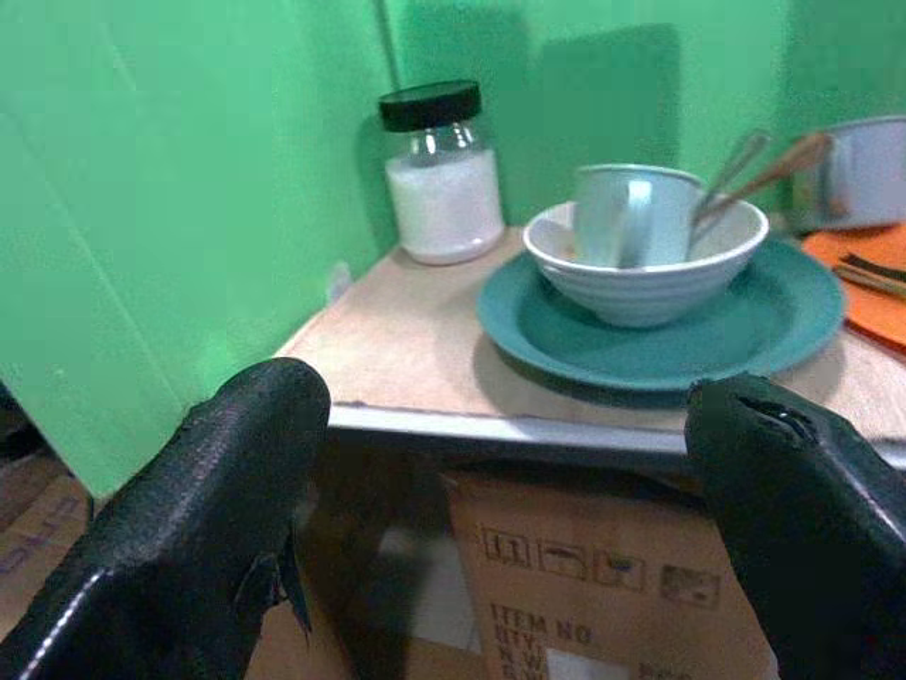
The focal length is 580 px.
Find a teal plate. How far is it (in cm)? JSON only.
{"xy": [657, 337], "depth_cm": 37.4}
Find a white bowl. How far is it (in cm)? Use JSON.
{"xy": [646, 275], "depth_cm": 32.2}
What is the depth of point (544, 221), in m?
0.416
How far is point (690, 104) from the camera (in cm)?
49.8
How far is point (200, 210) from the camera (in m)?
0.375
